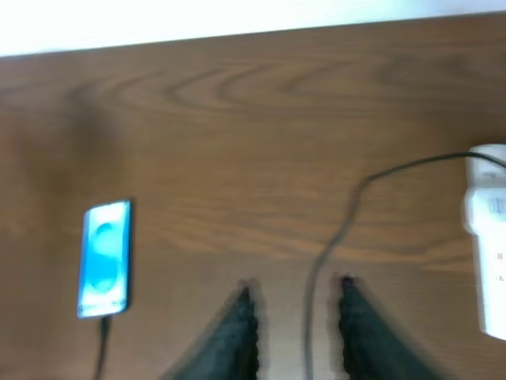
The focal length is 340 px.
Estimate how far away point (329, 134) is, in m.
0.468
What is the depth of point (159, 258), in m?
0.472
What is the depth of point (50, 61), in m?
0.650
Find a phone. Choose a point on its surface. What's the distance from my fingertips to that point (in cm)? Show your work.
Where the fingertips would meet: at (287, 314), depth: about 9.5 cm
Phone: at (106, 230), depth: about 49.6 cm
Ahead = object depth - fingertip depth = 49.6 - 9.5 = 40.1 cm
Right of the fingertips: about -26.3 cm
Down from the fingertips: about 2.7 cm
Straight-line distance = sqrt(ahead^2 + right^2 + down^2) = sqrt(40.1^2 + (-26.3)^2 + 2.7^2) = 48.0 cm
